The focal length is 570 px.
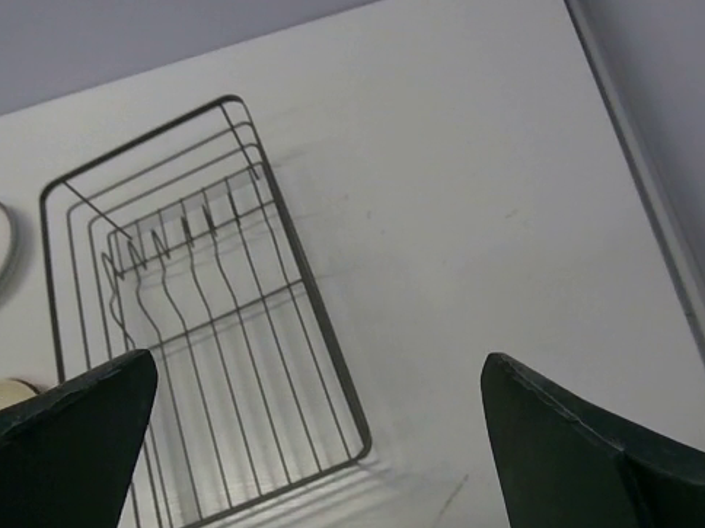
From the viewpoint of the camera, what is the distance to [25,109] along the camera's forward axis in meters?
0.844

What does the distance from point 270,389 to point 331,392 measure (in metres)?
0.063

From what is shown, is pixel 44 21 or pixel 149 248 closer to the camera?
pixel 149 248

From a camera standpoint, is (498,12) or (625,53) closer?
(625,53)

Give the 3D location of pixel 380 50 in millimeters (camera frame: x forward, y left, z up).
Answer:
(716, -34, 262)

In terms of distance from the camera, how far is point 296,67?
739 millimetres

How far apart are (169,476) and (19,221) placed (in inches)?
16.71

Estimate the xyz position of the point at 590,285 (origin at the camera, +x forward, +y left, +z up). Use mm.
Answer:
(532, -220, -21)

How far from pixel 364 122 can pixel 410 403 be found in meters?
0.331

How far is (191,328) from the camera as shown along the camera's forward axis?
61.0 cm

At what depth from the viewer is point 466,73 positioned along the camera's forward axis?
2.194 ft

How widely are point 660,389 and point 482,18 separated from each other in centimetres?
46.6

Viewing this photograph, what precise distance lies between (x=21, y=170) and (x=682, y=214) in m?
0.819

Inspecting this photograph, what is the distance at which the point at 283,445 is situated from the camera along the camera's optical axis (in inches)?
21.05

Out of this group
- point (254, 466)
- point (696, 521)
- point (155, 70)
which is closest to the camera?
point (696, 521)

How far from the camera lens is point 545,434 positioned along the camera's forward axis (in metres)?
0.104

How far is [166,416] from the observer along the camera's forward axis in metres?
0.575

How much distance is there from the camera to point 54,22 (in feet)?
2.415

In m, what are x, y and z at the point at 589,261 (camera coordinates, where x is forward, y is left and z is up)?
(0.542, -0.222, 0.002)

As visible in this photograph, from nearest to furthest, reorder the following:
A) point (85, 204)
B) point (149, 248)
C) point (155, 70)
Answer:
point (149, 248), point (85, 204), point (155, 70)

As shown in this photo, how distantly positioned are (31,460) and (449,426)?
458mm

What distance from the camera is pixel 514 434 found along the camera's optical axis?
12.2cm

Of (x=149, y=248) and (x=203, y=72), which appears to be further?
(x=203, y=72)
